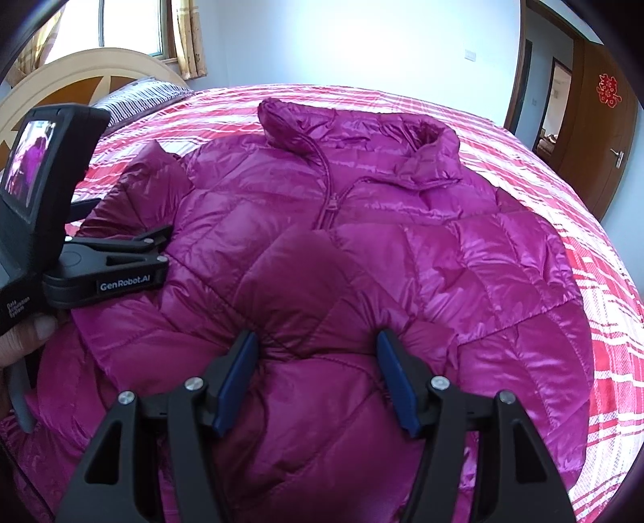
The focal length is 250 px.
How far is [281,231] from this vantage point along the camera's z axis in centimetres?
13.4

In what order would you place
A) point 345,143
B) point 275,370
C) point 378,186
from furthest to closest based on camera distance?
point 345,143 > point 378,186 > point 275,370

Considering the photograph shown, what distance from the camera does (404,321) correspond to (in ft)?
0.37

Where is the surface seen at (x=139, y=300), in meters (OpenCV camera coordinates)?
(-0.090, 0.013, 0.104)

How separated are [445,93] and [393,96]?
3.615 feet

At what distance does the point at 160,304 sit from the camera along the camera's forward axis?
10.7cm

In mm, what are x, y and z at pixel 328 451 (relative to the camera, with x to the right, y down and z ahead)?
(5, 66, 77)

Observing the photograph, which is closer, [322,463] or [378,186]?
[322,463]

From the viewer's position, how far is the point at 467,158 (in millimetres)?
298

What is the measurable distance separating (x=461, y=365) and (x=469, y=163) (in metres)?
0.31

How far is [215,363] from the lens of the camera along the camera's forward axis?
0.08m

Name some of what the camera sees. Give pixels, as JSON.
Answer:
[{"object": "plaid bedspread", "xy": [584, 250]}]

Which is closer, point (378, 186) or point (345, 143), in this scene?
point (378, 186)

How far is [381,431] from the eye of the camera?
8.1 cm

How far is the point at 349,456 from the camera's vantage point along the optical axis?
0.07 metres

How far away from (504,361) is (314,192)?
16.8cm

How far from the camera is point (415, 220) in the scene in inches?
6.46

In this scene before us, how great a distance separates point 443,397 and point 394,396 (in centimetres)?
2.3
